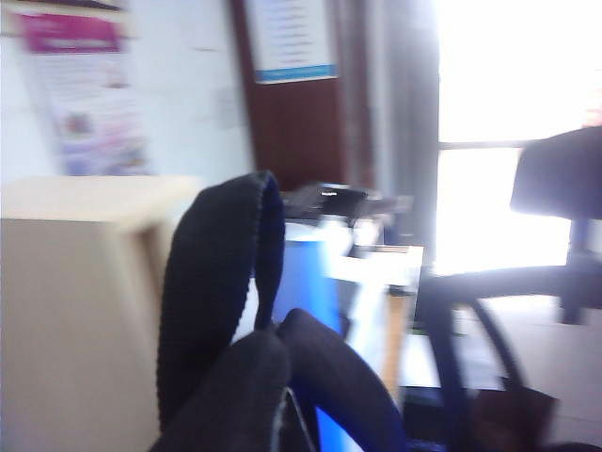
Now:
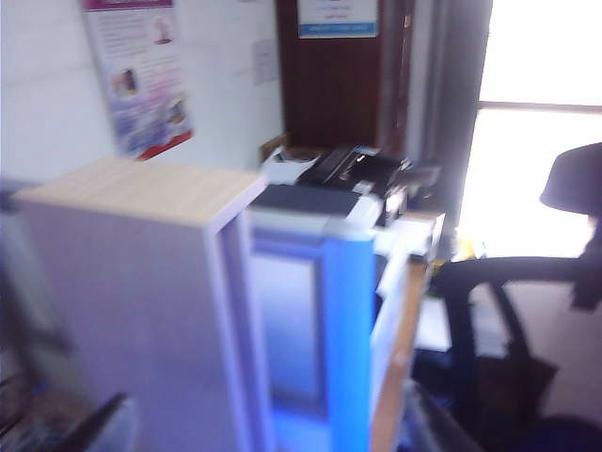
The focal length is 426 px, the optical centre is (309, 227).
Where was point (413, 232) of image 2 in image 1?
[389, 265]
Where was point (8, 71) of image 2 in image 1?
out of view
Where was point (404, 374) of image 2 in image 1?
hidden
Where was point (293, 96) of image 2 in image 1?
[258, 141]
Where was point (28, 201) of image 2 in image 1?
out of view
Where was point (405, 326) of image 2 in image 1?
[388, 361]
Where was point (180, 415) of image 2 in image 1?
out of view
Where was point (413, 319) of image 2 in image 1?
[395, 354]
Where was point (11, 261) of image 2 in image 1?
out of view
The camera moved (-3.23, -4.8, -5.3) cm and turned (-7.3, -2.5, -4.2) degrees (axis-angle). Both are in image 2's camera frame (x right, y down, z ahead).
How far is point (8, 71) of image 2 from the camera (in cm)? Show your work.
In image 1: out of view, so can't triangulate
Depth by eye ≈ 75.4 cm
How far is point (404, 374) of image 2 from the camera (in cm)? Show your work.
In image 1: hidden, so can't triangulate
Depth by eye ≈ 91.9 cm
